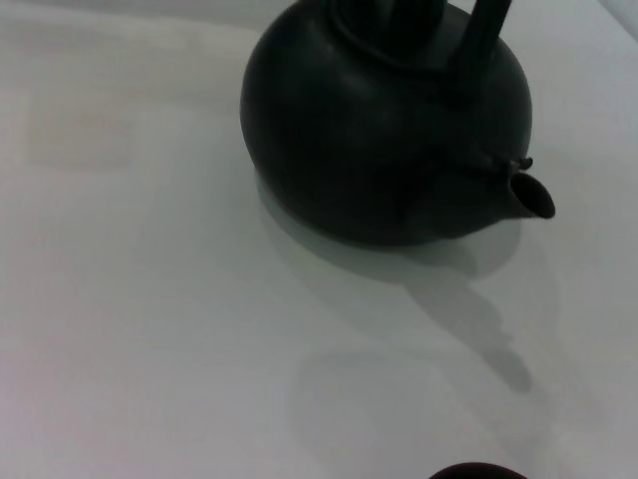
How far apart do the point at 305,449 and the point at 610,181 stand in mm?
254

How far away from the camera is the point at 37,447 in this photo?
193 mm

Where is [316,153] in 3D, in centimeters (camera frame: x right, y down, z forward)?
(-0.4, -3.4, 23.5)

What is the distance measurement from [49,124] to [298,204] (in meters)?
0.137

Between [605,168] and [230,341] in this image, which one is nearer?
[230,341]

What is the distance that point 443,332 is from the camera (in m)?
0.257

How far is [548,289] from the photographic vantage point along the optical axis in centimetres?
28.7

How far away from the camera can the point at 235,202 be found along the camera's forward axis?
0.287 metres

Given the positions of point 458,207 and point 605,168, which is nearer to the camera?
point 458,207

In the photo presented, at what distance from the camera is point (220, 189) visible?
11.46 inches

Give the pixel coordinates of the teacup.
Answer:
(478, 471)

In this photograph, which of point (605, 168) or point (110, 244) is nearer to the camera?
point (110, 244)

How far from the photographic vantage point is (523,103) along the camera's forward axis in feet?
0.816

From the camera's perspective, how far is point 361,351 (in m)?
0.242

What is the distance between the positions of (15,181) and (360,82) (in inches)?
6.26

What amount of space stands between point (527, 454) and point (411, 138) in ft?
0.409

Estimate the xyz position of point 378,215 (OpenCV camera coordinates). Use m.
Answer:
(0.021, -0.010, 0.239)

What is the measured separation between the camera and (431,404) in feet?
0.761
